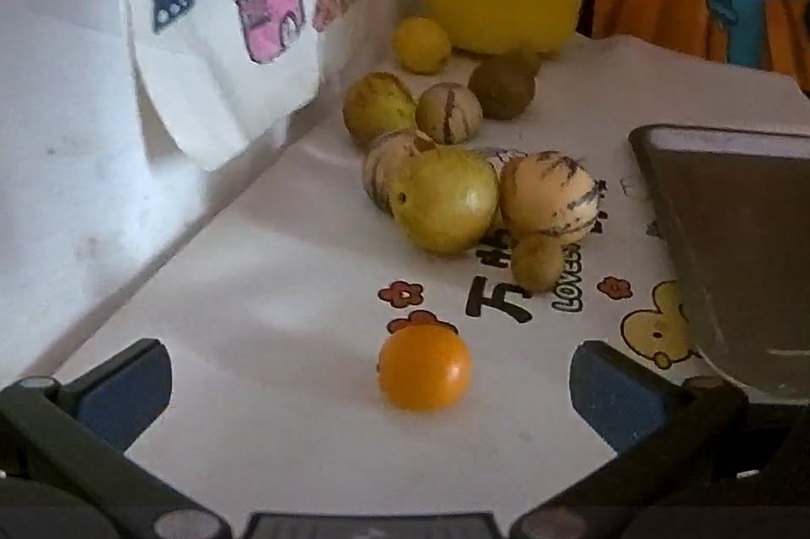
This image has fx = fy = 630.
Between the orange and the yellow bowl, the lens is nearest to the orange.
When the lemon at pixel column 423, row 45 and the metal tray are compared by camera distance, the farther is the lemon.
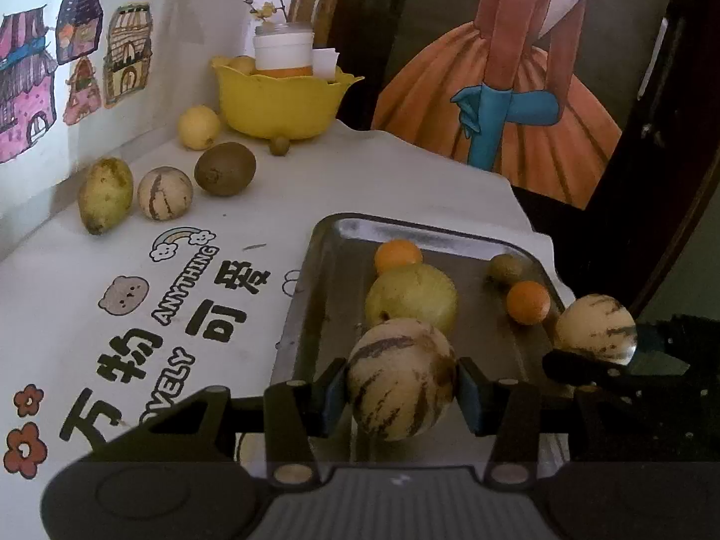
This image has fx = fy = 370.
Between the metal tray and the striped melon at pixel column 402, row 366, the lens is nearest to the striped melon.
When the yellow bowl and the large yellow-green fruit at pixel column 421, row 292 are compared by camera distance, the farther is the yellow bowl.
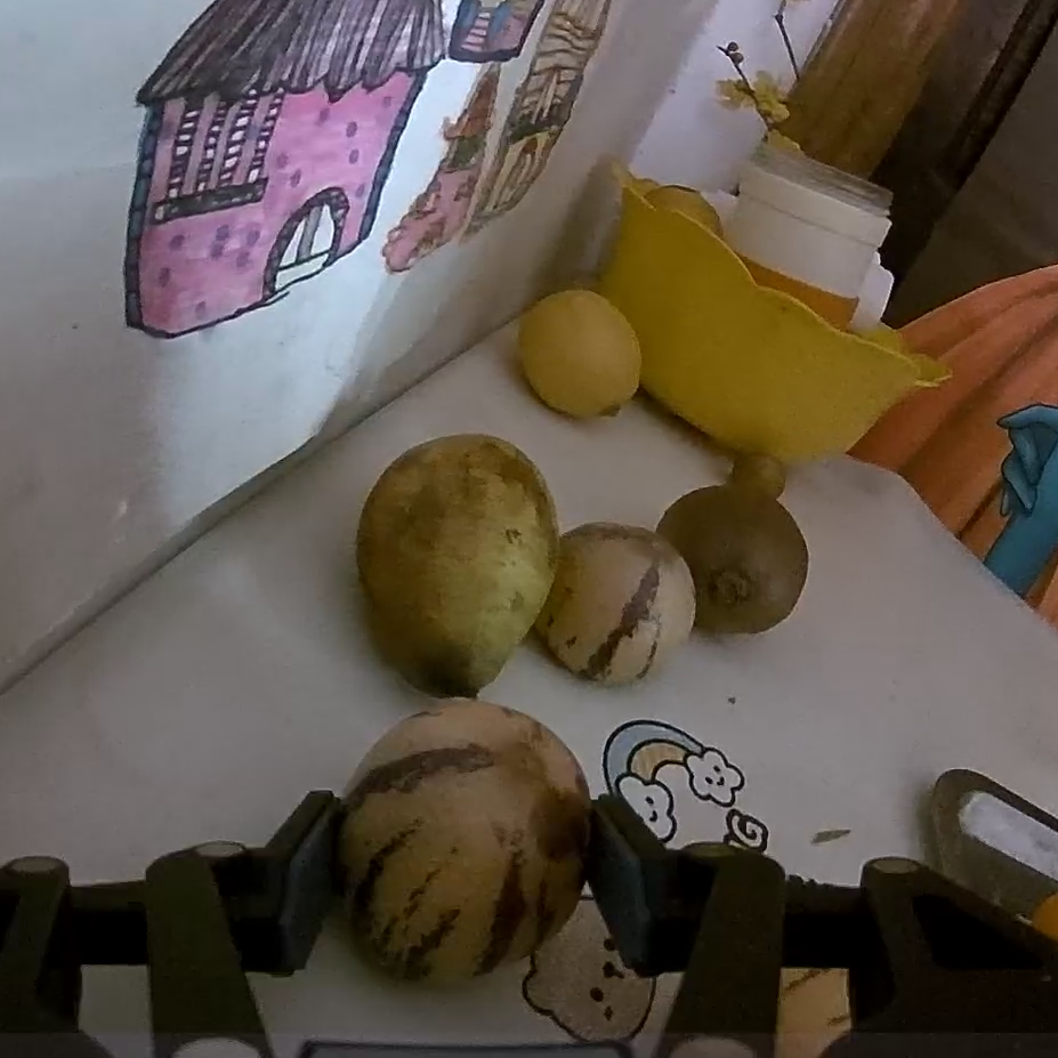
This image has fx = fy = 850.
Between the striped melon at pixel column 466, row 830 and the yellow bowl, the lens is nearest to the striped melon.
